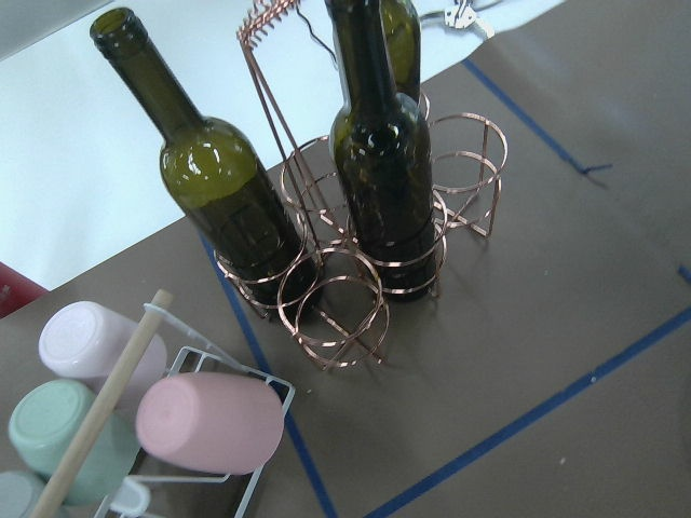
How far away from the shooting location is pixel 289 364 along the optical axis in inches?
19.93

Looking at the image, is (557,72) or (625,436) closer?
(625,436)

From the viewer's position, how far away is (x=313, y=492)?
0.448 meters

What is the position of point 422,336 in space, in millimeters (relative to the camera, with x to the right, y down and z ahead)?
(76, 73, 496)

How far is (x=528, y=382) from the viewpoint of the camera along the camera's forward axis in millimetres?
459

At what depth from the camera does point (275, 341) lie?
0.520 m

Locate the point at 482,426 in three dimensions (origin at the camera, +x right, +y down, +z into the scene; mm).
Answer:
(122, 147, 449)

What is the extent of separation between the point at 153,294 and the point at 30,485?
252 millimetres

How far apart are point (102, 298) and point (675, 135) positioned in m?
0.669

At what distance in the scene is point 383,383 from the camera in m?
0.481

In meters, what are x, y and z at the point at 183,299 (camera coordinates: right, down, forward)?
(-0.182, 0.042, 0.561)

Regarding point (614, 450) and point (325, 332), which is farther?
point (325, 332)

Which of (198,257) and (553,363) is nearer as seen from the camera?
(553,363)

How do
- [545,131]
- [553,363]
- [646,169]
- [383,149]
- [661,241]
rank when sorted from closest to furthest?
[383,149], [553,363], [661,241], [646,169], [545,131]

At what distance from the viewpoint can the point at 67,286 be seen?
0.598 meters

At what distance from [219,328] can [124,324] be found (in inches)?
5.40

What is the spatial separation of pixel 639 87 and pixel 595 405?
38.1 centimetres

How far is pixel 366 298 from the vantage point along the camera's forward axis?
52.3 centimetres

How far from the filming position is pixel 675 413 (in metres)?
0.427

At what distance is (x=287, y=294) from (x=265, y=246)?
0.077 metres

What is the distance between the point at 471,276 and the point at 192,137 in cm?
31.1

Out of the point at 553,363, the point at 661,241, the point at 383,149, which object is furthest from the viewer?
the point at 661,241

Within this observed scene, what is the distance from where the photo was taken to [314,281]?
0.507m
